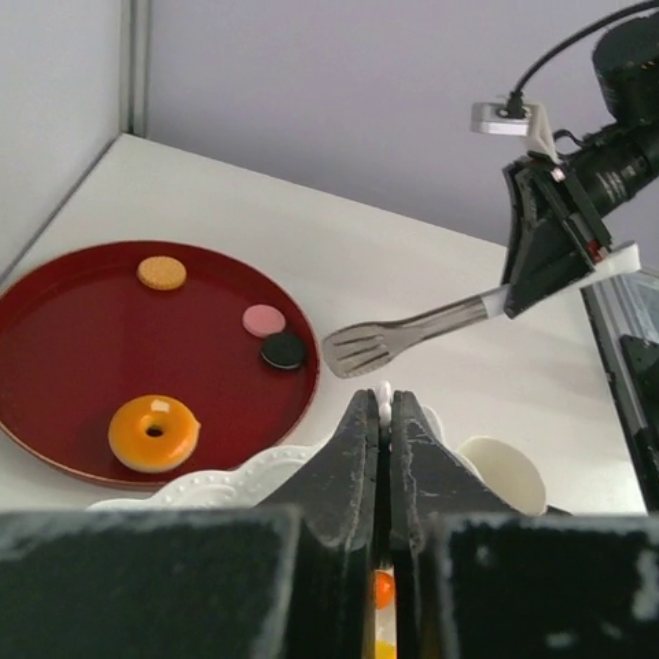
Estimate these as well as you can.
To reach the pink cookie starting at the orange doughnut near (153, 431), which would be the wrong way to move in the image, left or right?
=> left
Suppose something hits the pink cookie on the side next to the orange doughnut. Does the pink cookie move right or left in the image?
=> right
